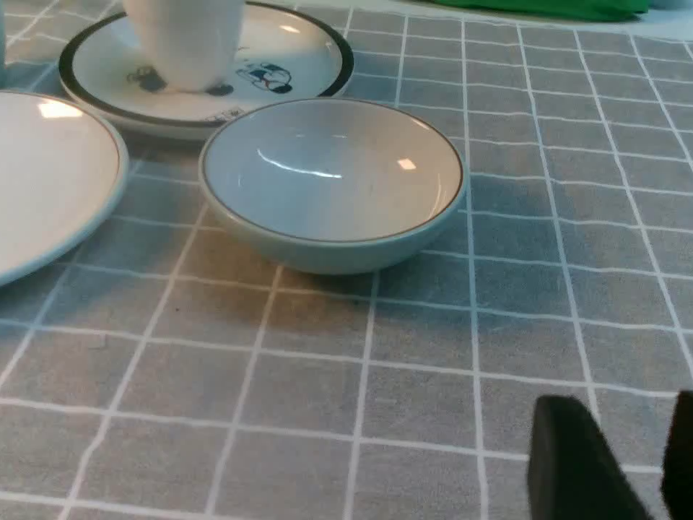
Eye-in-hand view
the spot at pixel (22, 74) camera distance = 0.46 m
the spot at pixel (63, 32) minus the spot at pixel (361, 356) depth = 0.23 m
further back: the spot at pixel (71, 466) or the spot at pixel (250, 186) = The spot at pixel (250, 186)
